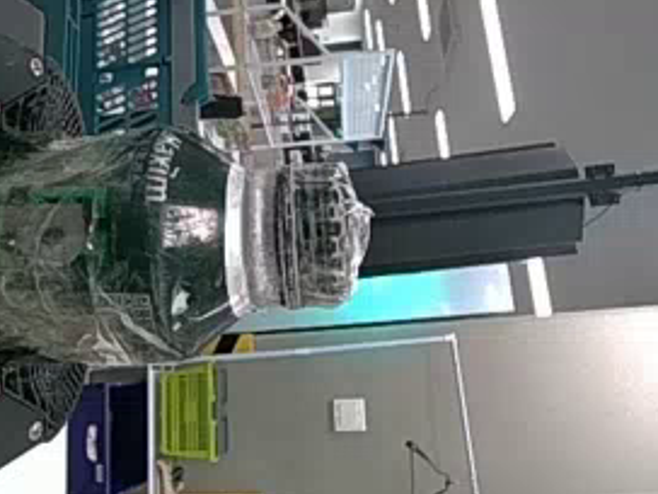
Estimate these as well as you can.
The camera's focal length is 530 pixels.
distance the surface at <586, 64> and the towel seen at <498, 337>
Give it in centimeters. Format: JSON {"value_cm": null}
